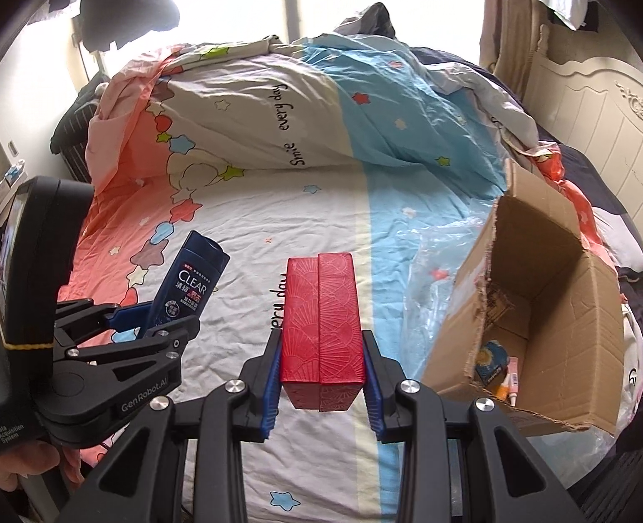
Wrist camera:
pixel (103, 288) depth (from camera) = 385 millimeters
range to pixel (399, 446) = 233 millimeters
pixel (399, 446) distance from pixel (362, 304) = 201 millimeters
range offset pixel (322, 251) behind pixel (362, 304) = 60 millimeters
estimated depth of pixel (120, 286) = 388 millimeters
